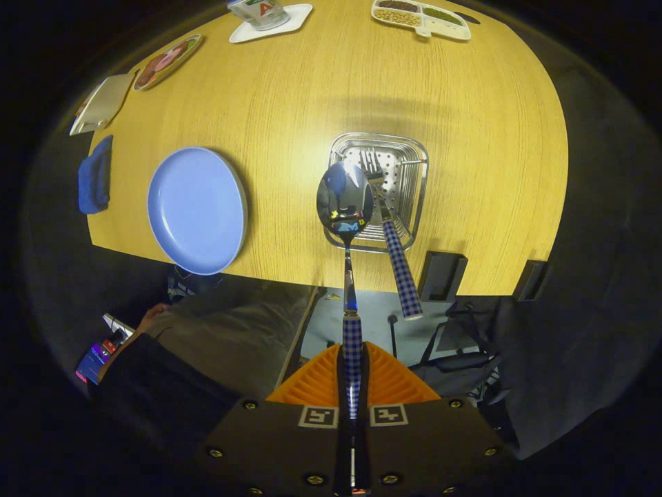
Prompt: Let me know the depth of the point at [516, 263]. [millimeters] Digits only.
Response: 255

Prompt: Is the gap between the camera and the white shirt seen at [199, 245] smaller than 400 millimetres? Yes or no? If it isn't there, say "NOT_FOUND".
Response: NOT_FOUND

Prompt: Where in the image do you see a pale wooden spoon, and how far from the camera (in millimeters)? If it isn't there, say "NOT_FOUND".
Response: NOT_FOUND

